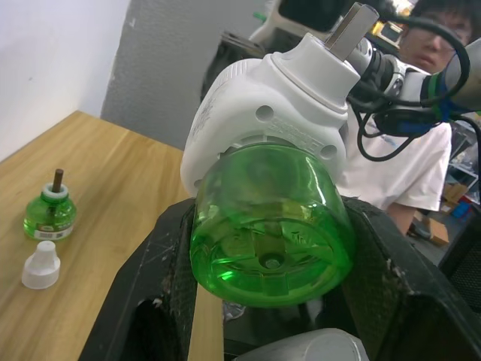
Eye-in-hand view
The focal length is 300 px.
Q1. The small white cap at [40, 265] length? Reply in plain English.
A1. It measures roughly 4.1cm.

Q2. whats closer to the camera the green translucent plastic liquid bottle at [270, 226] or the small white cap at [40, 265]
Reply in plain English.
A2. The green translucent plastic liquid bottle is closer.

